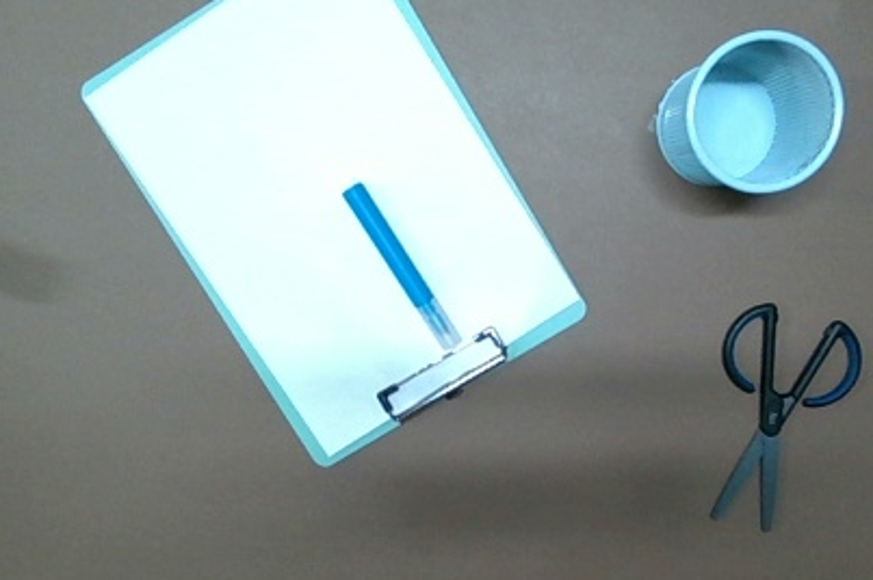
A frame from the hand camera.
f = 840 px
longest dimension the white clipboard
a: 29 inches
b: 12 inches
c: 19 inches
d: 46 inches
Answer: b
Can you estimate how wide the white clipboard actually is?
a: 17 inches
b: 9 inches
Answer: b
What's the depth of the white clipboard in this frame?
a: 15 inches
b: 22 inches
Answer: b
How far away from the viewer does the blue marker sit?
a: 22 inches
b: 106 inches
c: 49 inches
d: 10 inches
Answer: a
